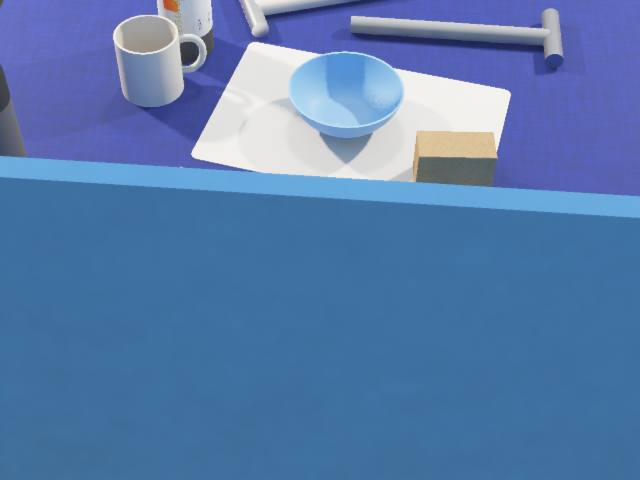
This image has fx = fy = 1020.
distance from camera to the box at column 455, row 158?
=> That's 127 centimetres.
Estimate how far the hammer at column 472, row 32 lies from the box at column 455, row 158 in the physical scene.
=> About 32 centimetres apart.
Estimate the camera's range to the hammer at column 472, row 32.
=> It's about 152 centimetres away.
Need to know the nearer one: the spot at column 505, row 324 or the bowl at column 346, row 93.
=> The spot at column 505, row 324 is in front.
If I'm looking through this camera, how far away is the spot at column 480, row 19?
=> That's 157 centimetres.
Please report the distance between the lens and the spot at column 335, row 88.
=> The depth is 144 centimetres.
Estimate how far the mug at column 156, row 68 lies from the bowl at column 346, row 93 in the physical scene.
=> That's roughly 27 centimetres.
